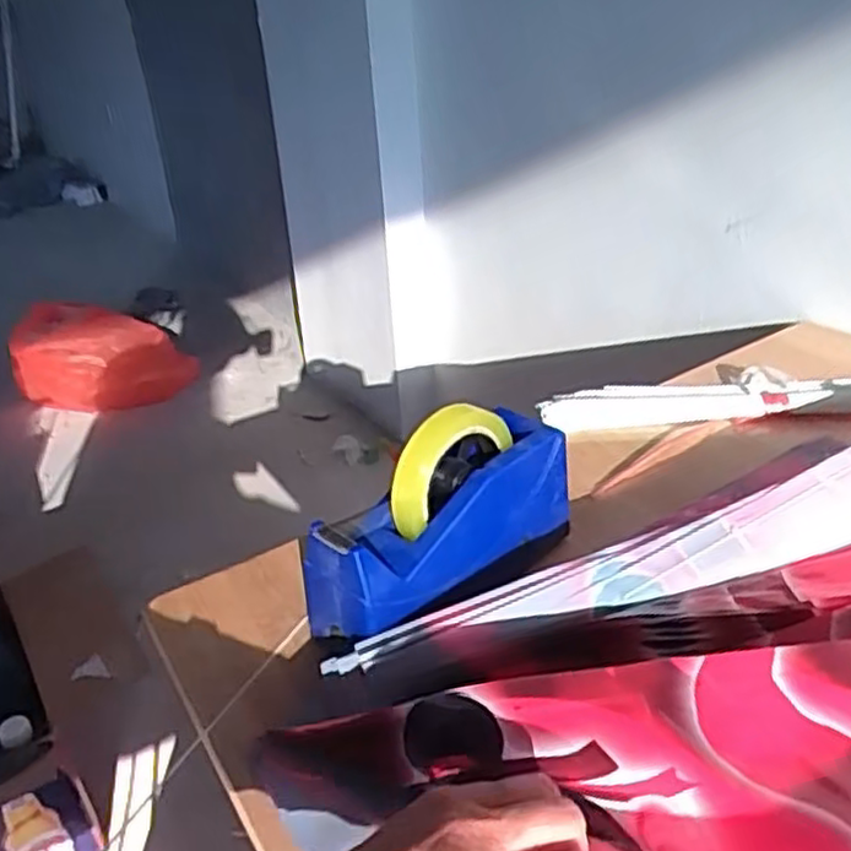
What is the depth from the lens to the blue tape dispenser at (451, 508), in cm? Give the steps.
Edges: (301, 565), (567, 455)
Real size across the view ≈ 19.6 cm
Size in the image = sqrt((567 - 301)^2 + (565 - 455)^2) = 288 px
Focal length ≈ 820 px
Distance from the camera = focal length * real size / size in the image = 820 * 19.6 / 288 = 55.8 cm
